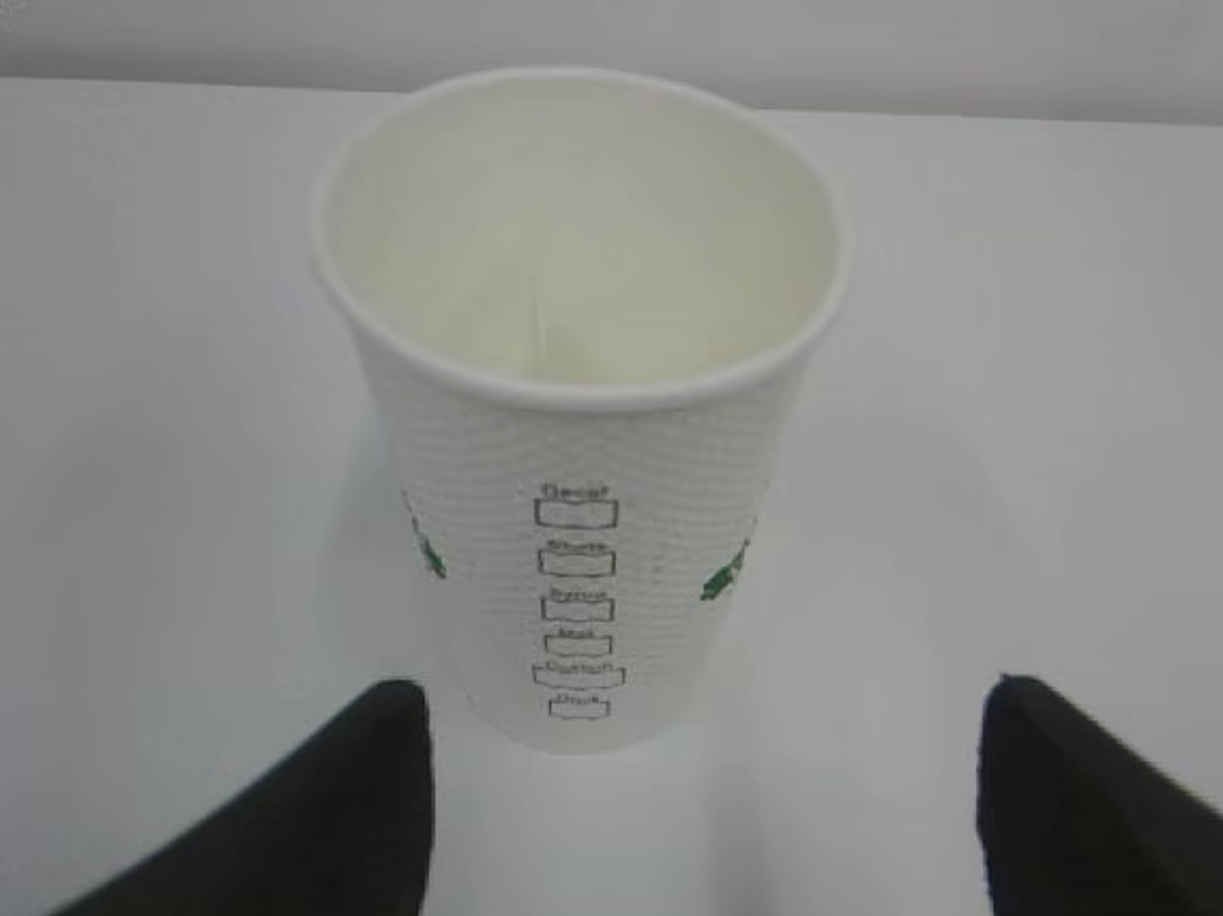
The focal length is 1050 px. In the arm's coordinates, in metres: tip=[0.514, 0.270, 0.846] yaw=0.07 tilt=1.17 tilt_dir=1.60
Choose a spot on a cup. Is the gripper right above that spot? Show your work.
Cup: pixel (582, 410)
Going straight down, the gripper lands: below the image
Error right in the image ≈ -0.017 m
Error up in the image ≈ 0.037 m
Image right, in the arm's axes = (cos(yaw), sin(yaw)) = (cos(0.07), sin(0.07)) = (0.998, 0.070)
Image up, in the arm's axes = (-sin(yaw), cos(yaw)) = (-0.070, 0.998)
Move = error right × image right + error up × image up = -0.017 × (0.998, 0.070) + 0.037 × (-0.070, 0.998) = (-0.020, 0.036) m
Goal = tip + move = (0.514, 0.270) + (-0.020, 0.036) = (0.494, 0.306) m
Distance to move = √((-0.020)² + 0.036²) = 0.041 m
Lined up (within 0.02 m)? 0.041 ≥ 0.02, so no
